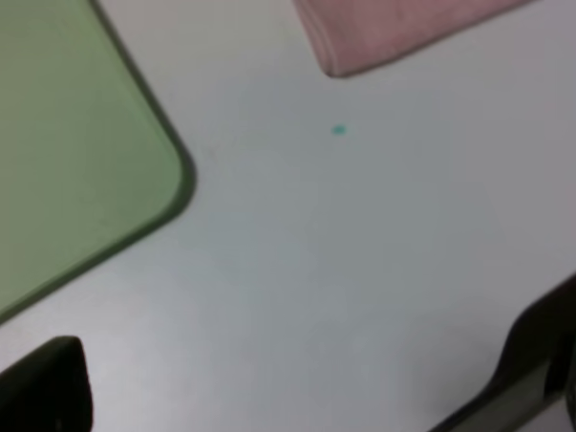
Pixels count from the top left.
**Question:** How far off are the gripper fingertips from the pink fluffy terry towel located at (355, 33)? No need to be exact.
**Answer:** The gap between the jaw tips and the pink fluffy terry towel is about 31 cm.

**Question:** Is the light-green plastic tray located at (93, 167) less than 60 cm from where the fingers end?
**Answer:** yes

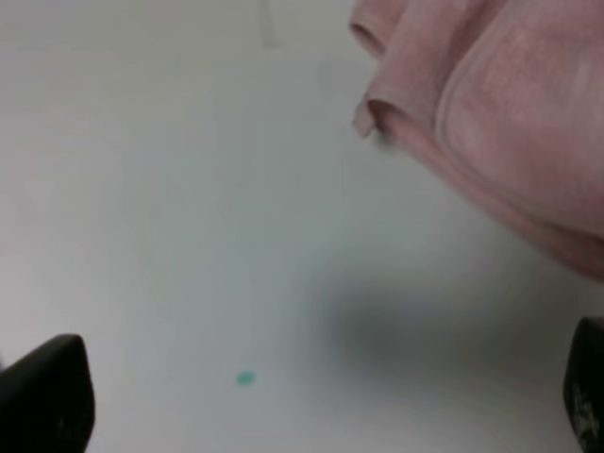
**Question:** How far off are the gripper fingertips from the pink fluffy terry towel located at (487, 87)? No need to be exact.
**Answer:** The gap between the jaw tips and the pink fluffy terry towel is about 19 cm.

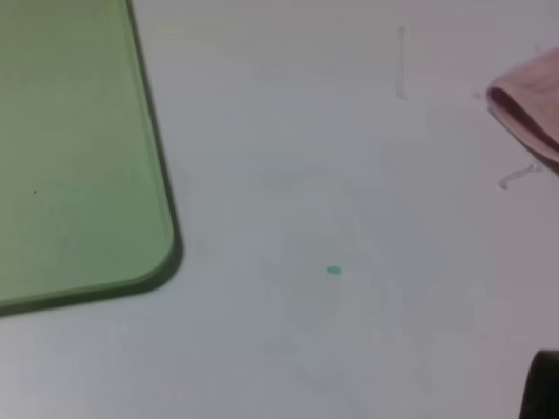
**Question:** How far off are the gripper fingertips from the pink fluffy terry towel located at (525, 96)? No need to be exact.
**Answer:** The gap between the jaw tips and the pink fluffy terry towel is about 40 cm.

